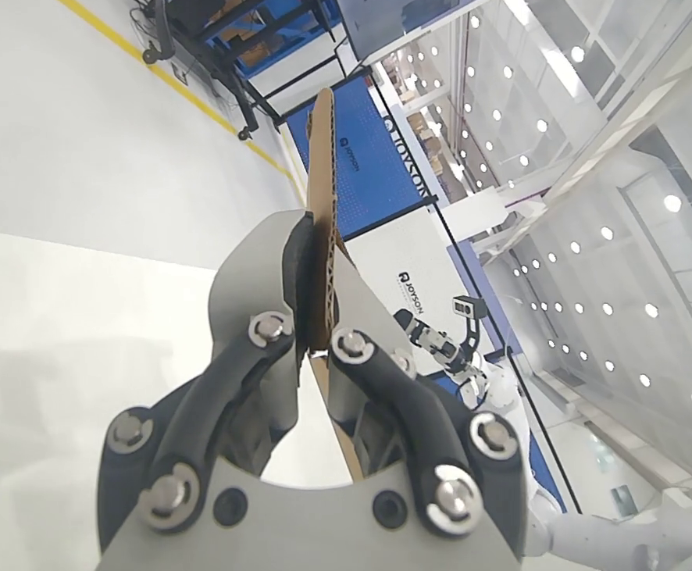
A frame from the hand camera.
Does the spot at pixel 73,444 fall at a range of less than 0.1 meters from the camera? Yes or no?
no
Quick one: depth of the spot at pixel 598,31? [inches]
about 142.7 inches
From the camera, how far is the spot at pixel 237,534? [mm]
about 57 millimeters
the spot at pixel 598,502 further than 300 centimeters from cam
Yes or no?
yes
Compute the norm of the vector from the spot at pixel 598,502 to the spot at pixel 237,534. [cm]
about 638.6 centimeters
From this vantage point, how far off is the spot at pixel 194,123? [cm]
about 201.9 centimeters
